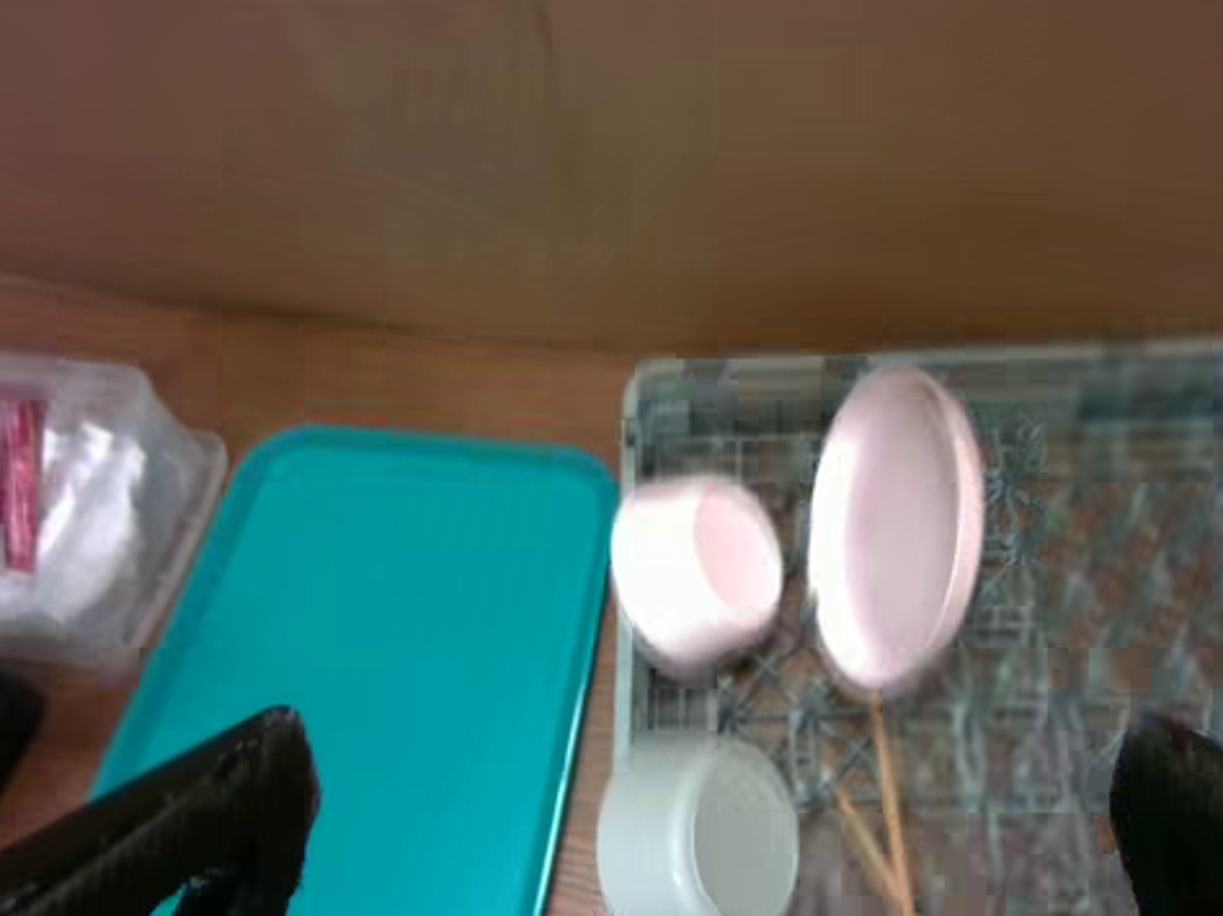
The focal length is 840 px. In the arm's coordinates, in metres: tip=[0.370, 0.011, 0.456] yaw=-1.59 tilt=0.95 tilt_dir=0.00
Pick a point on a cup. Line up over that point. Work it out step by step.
Cup: at (697, 824)
Where the gripper would land: (730, 895)
Error right in the picture ≈ -0.016 m
Error up in the picture ≈ 0.027 m
Picture right, in the arm's axes = (cos(yaw), sin(yaw)) = (cos(-1.59), sin(-1.59)) = (-0.019, -1.000)
Picture up, in the arm's axes = (-sin(yaw), cos(yaw)) = (1.000, -0.019)
Move = error right * picture right + error up * picture up = -0.016 * (-0.019, -1.000) + 0.027 * (1.000, -0.019) = (0.027, 0.015) m
Goal = tip + move = (0.370, 0.011) + (0.027, 0.015) = (0.397, 0.026) m
Distance to move = sqrt(0.027^2 + 0.015^2) = 0.031 m
Lined up before moving (within 0.02 m)? 0.031 >= 0.02, so no
